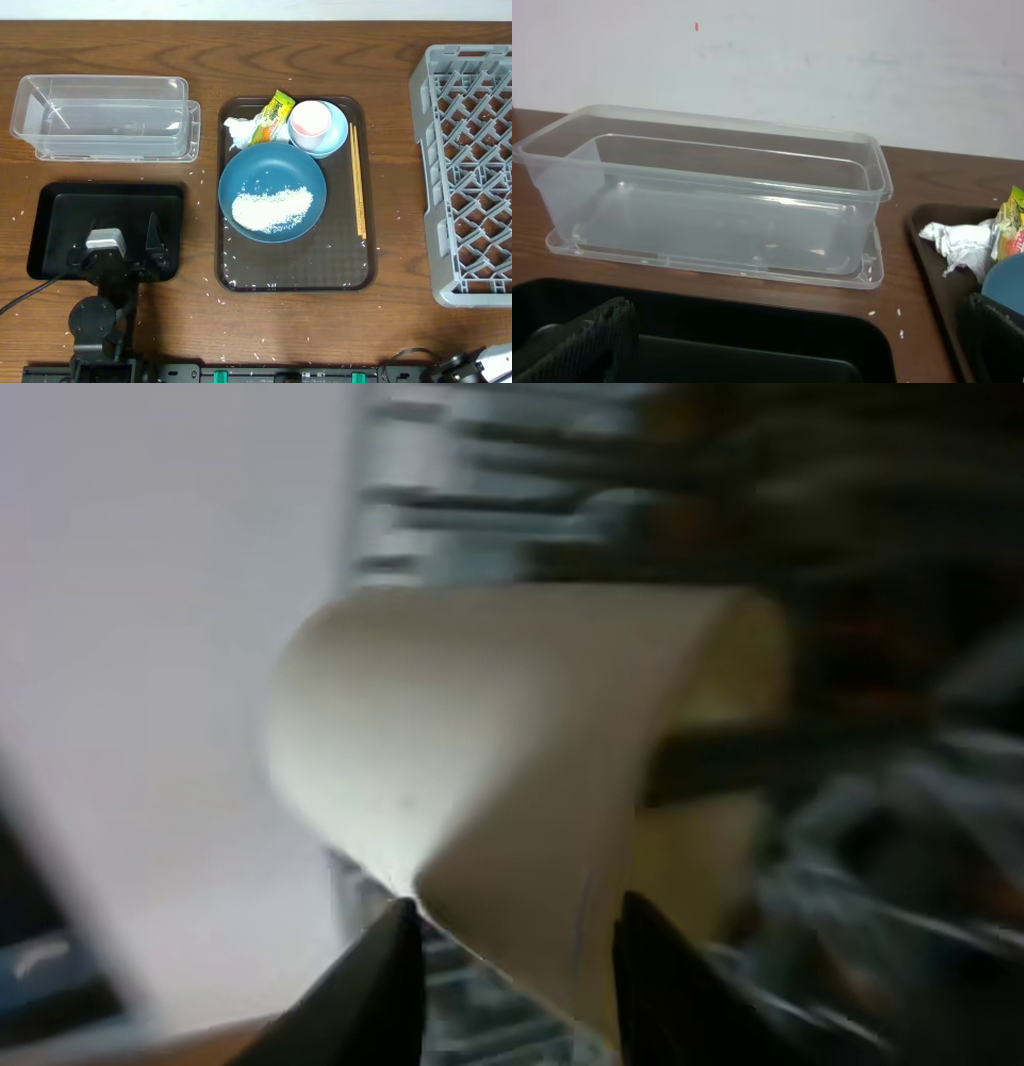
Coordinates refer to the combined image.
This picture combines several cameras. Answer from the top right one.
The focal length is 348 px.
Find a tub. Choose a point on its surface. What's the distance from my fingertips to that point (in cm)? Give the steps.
Where the fingertips would meet: pixel (791, 315), depth: about 9.5 cm
Tub: pixel (718, 223), depth: about 30.9 cm
Ahead = object depth - fingertip depth = 30.9 - 9.5 = 21.4 cm
Right of the fingertips: about -6.7 cm
Down from the fingertips: about -0.7 cm
Total distance = sqrt(ahead^2 + right^2 + down^2) = sqrt(21.4^2 + (-6.7)^2 + (-0.7)^2) = 22.4 cm
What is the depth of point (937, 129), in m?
0.599
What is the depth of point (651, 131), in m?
0.396
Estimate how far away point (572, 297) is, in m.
0.251
